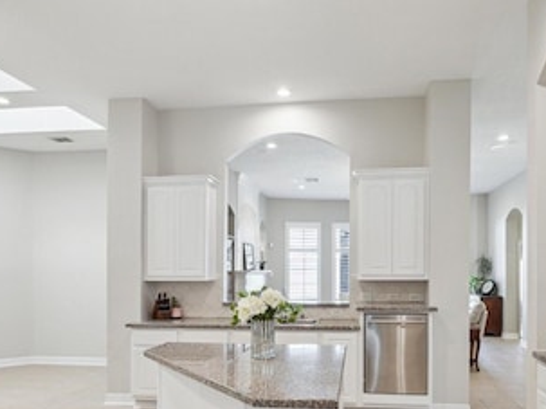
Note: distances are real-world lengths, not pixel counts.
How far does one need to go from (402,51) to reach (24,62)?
3.27 m

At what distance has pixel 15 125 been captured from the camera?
6602mm

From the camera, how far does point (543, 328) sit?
301 cm

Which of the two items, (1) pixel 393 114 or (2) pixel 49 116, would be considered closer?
(1) pixel 393 114

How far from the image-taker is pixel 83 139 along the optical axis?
680 centimetres

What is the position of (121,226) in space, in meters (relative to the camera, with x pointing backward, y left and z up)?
(-5.27, 1.59, -0.26)

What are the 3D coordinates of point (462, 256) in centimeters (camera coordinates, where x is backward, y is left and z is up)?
(-456, -180, -51)

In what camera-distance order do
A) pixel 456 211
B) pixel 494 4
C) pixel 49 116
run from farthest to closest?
pixel 49 116 > pixel 456 211 > pixel 494 4

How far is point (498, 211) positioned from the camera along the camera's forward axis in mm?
10504

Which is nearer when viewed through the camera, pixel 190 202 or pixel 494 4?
pixel 494 4

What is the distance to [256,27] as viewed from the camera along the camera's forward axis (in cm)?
388

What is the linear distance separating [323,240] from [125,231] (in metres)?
7.34

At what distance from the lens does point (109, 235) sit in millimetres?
5264

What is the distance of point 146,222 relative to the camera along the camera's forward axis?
531cm

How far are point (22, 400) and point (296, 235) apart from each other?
7.67 meters

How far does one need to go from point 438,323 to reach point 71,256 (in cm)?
523

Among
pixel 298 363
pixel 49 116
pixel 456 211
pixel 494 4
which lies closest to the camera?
pixel 298 363

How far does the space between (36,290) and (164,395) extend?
4962 mm

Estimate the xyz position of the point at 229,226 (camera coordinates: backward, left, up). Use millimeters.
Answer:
(-5918, 507, -288)

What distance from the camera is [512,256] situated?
1008 cm

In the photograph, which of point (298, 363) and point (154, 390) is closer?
point (298, 363)

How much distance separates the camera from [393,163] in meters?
5.20

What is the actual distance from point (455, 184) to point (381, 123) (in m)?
1.08
